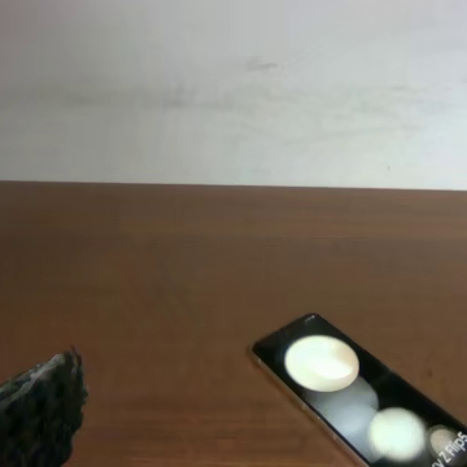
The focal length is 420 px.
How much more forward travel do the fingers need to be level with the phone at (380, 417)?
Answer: 12.8 cm
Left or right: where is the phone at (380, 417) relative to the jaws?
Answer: Right
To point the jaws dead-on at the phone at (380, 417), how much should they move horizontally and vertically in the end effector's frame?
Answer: 6.3 cm to the right, 16.2 cm down
